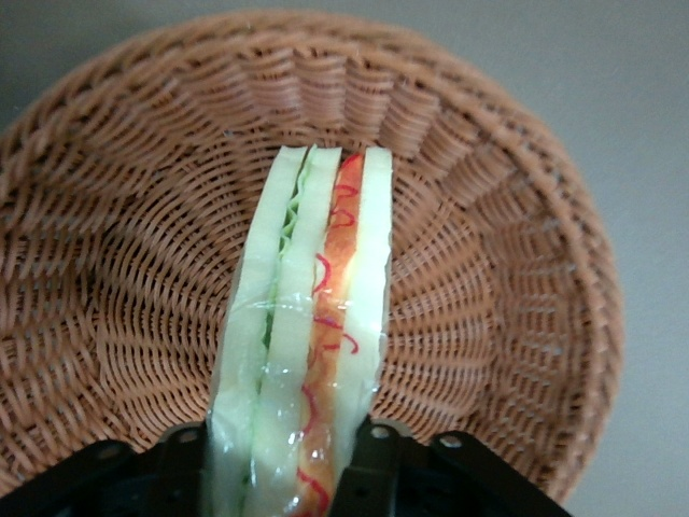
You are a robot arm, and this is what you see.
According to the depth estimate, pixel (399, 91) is 16.5 centimeters from the camera.
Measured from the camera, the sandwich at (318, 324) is 12.6 centimeters away.
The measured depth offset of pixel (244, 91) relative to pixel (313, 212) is 2.7 centimeters.
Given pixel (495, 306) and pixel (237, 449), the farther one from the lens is pixel (495, 306).
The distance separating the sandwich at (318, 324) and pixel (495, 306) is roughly 12.9 centimeters.
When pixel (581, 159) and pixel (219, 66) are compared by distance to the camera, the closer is pixel (219, 66).
